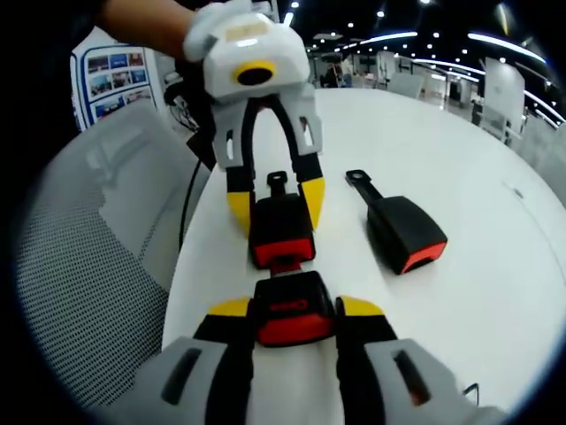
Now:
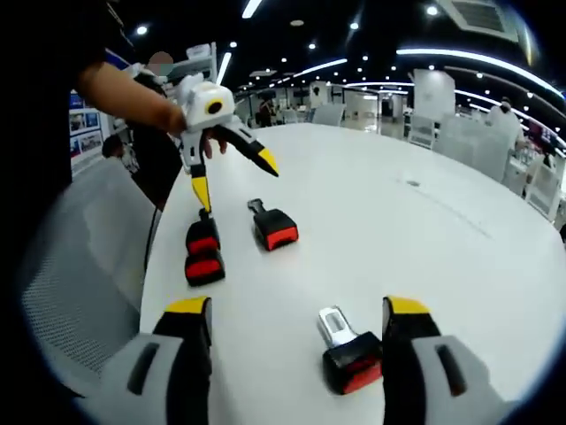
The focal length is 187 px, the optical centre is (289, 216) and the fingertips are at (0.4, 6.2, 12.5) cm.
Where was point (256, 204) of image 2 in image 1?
[360, 178]
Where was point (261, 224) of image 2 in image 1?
[391, 226]
